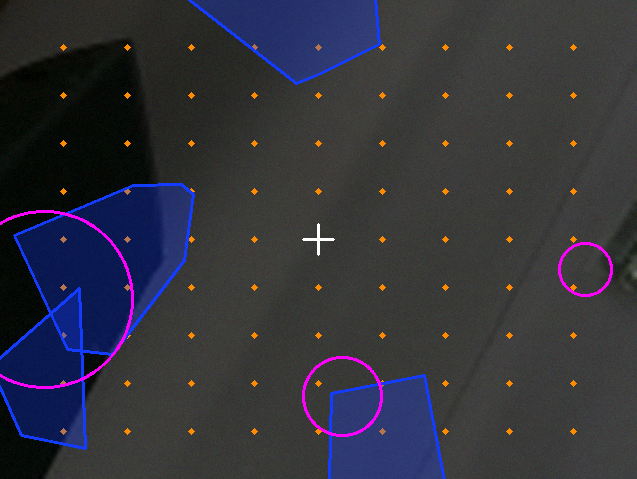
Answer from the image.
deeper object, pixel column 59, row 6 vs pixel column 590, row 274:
Pixel column 59, row 6
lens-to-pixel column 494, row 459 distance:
18.1 cm
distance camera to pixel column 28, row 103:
9.0 cm
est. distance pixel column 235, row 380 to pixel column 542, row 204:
7.3 cm
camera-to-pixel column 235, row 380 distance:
20.2 cm
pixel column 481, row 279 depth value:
19.5 cm
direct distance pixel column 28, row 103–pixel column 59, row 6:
17.2 cm
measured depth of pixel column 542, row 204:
19.7 cm
